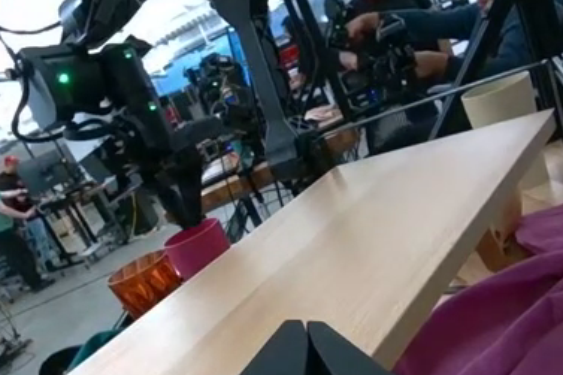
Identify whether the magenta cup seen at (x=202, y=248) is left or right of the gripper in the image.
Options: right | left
left
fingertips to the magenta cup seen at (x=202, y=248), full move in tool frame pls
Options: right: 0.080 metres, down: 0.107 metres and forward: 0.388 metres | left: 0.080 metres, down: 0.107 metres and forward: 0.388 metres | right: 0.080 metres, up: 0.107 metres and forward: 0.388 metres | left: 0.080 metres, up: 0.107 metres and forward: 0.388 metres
left: 0.080 metres, down: 0.107 metres and forward: 0.388 metres
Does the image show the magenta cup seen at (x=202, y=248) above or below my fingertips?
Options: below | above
above
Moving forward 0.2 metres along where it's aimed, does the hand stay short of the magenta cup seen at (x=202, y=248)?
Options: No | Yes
Yes
